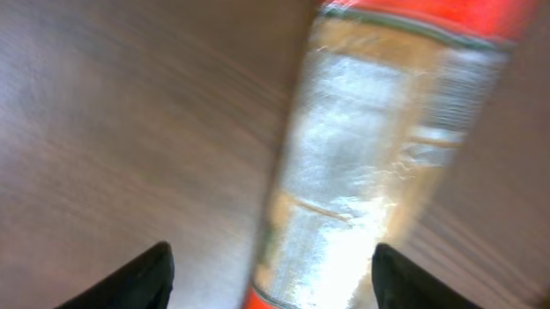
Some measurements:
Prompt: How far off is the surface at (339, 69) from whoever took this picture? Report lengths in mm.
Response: 162 mm

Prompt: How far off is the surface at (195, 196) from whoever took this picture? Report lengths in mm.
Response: 195 mm

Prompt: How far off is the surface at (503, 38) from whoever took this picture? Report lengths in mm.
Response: 165 mm

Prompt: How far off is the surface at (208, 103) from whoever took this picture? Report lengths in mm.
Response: 171 mm

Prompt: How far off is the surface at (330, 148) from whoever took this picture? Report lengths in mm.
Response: 181 mm

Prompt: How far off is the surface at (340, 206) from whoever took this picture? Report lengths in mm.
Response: 199 mm

